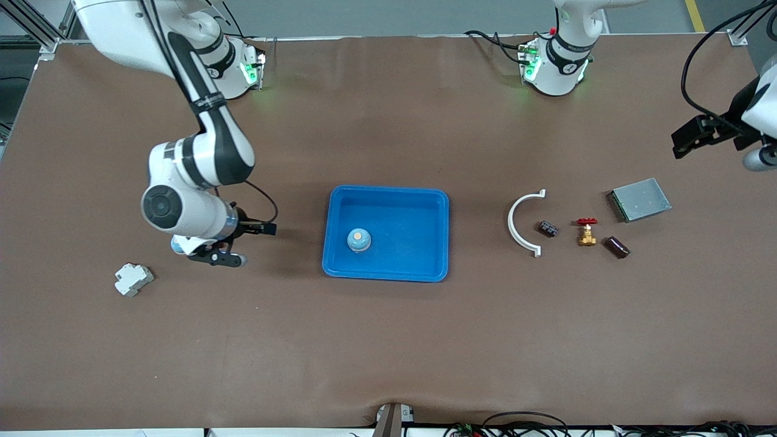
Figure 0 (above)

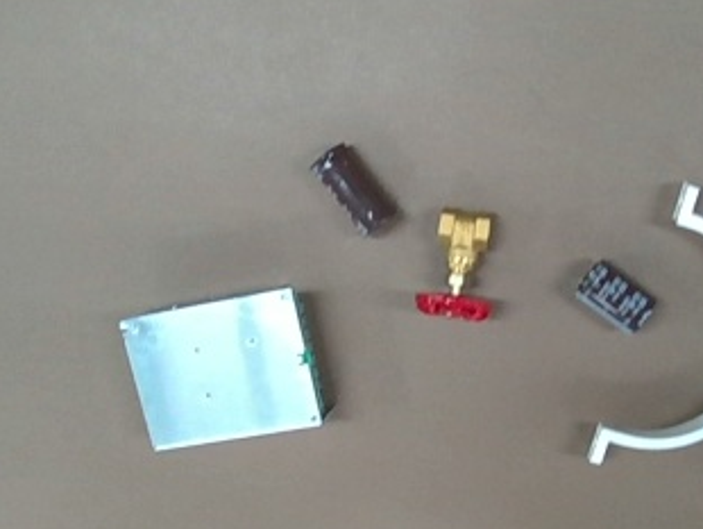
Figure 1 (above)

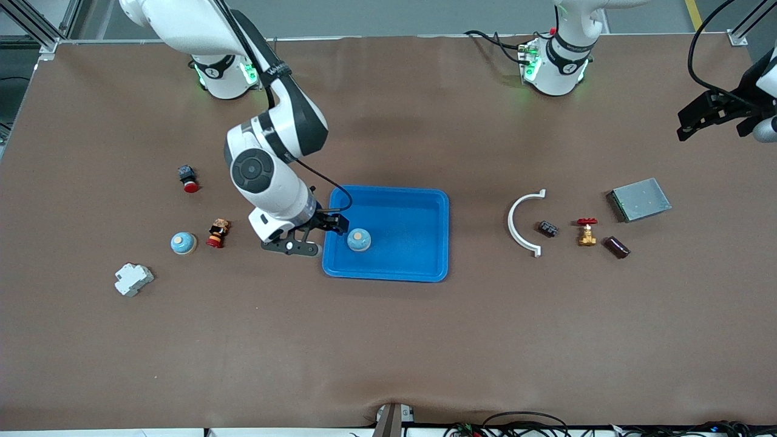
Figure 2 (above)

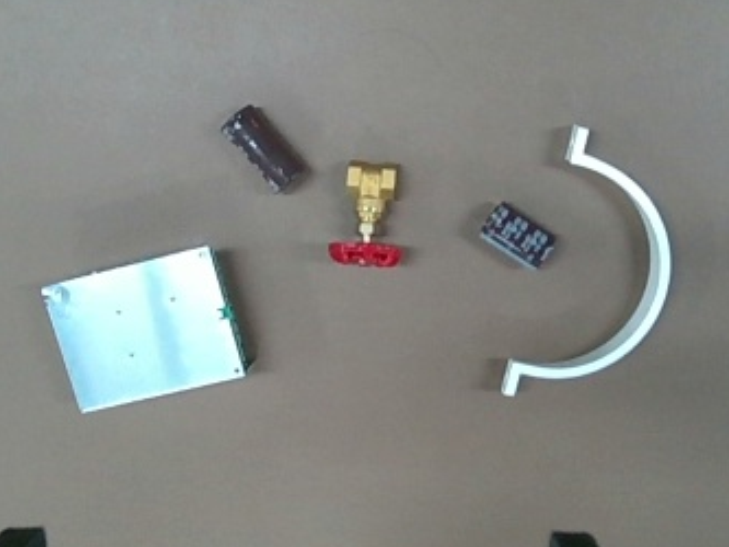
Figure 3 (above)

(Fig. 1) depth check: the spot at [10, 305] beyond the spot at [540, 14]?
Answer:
Yes.
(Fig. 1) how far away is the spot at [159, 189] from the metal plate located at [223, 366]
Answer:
The straight-line distance between the metal plate located at [223, 366] and the spot at [159, 189] is 0.139 m.
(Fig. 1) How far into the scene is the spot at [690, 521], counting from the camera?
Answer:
The depth at the spot at [690, 521] is 0.608 m.
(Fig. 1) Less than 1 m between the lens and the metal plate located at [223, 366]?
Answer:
Yes.
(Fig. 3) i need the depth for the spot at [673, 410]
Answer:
The distance from the camera to the spot at [673, 410] is 0.637 m.
